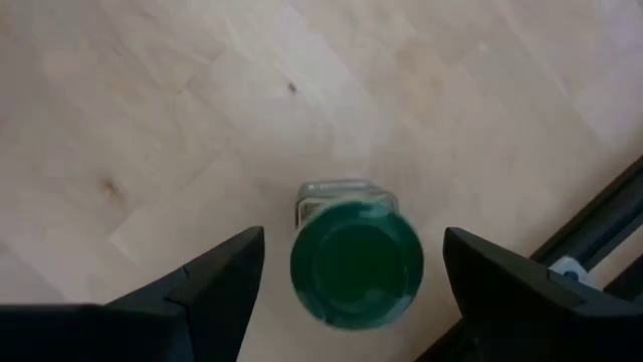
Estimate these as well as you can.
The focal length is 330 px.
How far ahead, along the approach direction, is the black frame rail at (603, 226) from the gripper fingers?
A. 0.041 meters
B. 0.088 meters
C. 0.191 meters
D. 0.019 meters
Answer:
B.
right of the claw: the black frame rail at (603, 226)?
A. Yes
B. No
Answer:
A.
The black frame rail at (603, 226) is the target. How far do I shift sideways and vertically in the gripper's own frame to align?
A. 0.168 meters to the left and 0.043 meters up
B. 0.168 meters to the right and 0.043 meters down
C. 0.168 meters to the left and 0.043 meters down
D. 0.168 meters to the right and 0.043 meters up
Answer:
B.
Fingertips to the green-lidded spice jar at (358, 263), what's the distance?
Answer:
0.011 meters.
